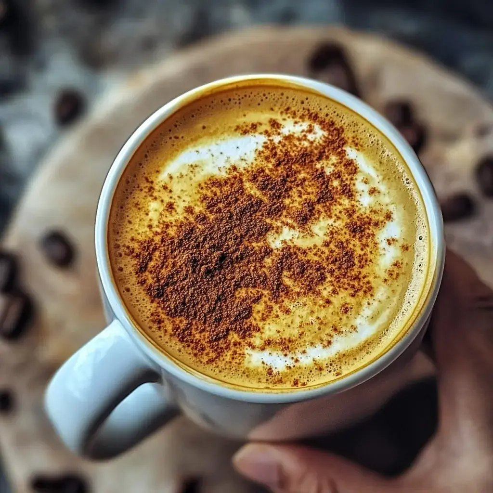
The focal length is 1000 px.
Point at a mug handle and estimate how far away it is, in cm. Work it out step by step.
Pixel: (107, 396)
Edges: (73, 451), (138, 349)
Size in pixels = √((138 − 73)² + (451 − 349)²) = 121 px
Real size ≈ 3.0 cm
Depth = focal length × real size ÷ size in pixels = 1000 × 3.0 ÷ 121 = 24.8 cm
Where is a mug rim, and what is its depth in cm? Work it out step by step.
Pixel: (211, 382)
Edges: (95, 241), (443, 244)
Size in pixels = √((443 − 95)² + (244 − 241)²) = 348 px
Real size ≈ 8.6 cm
Depth = focal length × real size ÷ size in pixels = 1000 × 8.6 ÷ 348 = 24.7 cm
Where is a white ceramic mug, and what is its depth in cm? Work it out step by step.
Pixel: (163, 388)
Edges: (57, 427), (442, 228)
Size in pixels = √((442 − 57)² + (427 − 228)²) = 433 px
Real size ≈ 10.7 cm
Depth = focal length × real size ÷ size in pixels = 1000 × 10.7 ÷ 433 = 24.7 cm
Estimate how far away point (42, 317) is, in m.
0.342
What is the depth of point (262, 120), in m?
0.266
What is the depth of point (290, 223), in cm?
25.6
